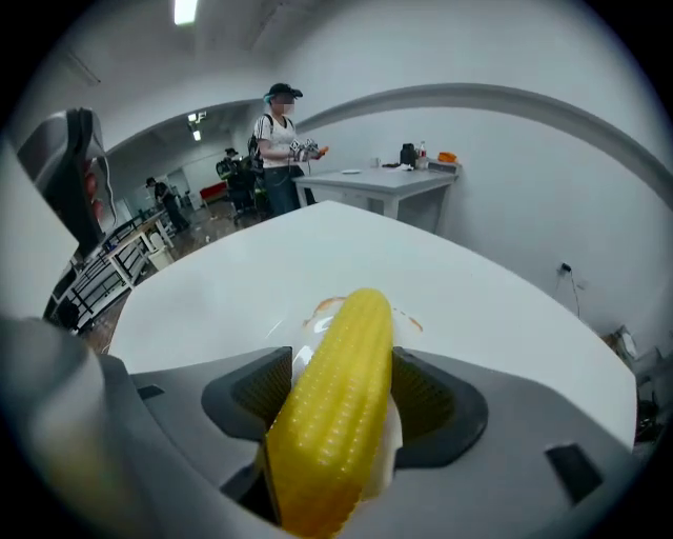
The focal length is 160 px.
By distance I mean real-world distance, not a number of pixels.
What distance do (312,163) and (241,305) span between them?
290.2 centimetres

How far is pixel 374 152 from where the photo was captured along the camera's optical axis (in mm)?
1540

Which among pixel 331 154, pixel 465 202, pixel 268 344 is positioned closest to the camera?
pixel 268 344

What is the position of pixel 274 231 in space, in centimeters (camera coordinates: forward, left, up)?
(35.3, 14.5, 8.6)

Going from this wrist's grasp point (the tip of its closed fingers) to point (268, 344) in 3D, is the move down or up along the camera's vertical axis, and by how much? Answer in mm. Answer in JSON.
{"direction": "down", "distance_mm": 27}

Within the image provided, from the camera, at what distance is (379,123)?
4.284 ft

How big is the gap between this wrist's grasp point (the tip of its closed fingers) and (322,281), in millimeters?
112

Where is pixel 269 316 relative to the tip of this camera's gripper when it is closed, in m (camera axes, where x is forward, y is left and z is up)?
(0.068, 0.072, -0.004)

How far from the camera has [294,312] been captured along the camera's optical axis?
0.580 feet

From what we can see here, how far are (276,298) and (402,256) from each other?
0.20 metres

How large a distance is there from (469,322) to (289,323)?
0.655ft

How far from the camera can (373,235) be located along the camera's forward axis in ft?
0.97

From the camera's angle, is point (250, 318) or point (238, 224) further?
point (238, 224)

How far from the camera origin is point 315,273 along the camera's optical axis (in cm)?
22.8

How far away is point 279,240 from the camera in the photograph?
315mm

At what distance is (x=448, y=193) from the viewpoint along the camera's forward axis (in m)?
1.12

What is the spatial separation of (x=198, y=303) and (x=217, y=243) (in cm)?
20.2

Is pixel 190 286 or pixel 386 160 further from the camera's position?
pixel 386 160

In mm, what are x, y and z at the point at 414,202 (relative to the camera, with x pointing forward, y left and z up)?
(1431, -779, 652)

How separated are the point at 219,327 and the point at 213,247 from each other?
0.822 ft

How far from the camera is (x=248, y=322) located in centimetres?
16.8

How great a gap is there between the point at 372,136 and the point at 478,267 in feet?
6.33

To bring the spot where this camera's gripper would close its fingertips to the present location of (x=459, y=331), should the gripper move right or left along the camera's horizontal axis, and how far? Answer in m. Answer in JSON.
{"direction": "right", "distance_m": 0.135}

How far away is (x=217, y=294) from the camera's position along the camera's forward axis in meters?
0.21

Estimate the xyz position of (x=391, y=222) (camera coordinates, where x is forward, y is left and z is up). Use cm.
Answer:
(33.2, -12.1, 10.0)

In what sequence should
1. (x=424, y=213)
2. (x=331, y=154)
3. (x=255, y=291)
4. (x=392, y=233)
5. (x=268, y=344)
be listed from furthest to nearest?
(x=331, y=154) > (x=424, y=213) > (x=392, y=233) > (x=255, y=291) > (x=268, y=344)

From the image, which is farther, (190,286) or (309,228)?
(309,228)
